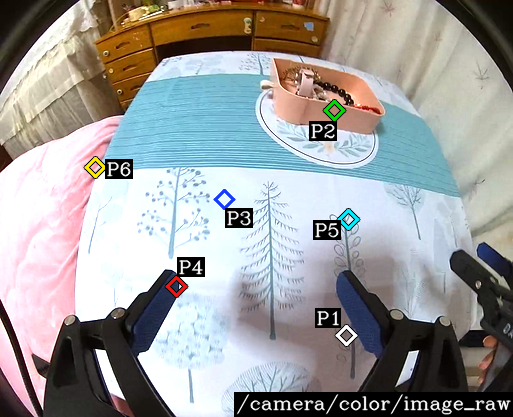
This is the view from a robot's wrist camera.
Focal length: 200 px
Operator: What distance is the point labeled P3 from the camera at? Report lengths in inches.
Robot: 8.1 inches
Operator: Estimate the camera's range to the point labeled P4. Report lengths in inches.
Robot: 4.1 inches
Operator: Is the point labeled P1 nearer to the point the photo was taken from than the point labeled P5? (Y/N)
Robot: Y
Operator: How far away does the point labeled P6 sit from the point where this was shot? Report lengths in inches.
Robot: 14.7 inches
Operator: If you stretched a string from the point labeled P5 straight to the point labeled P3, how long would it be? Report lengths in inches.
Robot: 5.5 inches
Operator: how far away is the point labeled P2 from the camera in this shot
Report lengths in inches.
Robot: 8.9 inches
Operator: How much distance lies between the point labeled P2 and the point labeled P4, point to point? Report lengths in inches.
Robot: 10.6 inches
